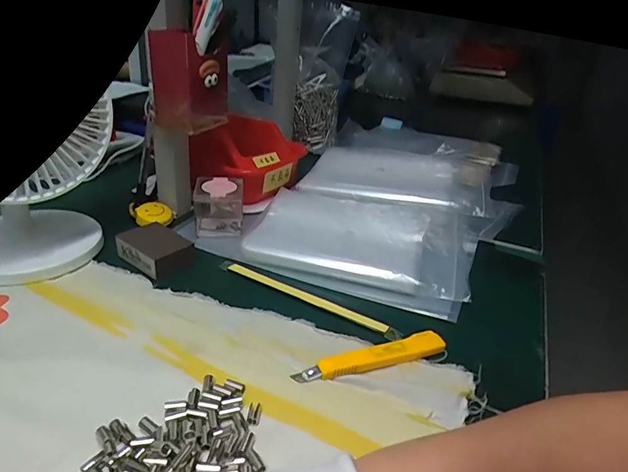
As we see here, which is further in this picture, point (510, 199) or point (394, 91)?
point (394, 91)

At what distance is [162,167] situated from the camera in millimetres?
555

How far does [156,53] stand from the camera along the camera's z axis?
457 millimetres

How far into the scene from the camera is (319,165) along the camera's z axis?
0.759 meters

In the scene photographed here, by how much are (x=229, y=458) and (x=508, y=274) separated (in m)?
0.382

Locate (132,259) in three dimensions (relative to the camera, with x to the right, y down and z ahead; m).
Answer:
(-0.186, 0.024, 0.463)

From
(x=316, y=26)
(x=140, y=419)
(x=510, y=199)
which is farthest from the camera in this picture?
(x=316, y=26)

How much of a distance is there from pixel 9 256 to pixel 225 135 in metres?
0.273

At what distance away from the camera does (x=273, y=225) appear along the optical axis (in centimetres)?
52.0

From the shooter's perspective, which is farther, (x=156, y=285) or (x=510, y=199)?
(x=510, y=199)

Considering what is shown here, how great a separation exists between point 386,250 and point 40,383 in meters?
0.334

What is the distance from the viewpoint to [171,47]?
1.466ft

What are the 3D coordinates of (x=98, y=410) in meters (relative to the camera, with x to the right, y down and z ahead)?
(-0.145, 0.117, 0.304)

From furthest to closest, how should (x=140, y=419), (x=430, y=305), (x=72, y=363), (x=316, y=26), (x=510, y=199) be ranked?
1. (x=316, y=26)
2. (x=510, y=199)
3. (x=430, y=305)
4. (x=72, y=363)
5. (x=140, y=419)

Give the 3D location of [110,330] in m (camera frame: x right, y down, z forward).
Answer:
(-0.168, 0.078, 0.373)

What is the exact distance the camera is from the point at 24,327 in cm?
36.9

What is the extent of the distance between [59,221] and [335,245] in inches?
12.01

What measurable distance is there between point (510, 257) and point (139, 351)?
42.7cm

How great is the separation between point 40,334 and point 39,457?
4.66 inches

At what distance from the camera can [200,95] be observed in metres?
0.482

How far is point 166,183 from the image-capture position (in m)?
0.562

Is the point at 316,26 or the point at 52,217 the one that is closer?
the point at 52,217

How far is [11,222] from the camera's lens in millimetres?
483
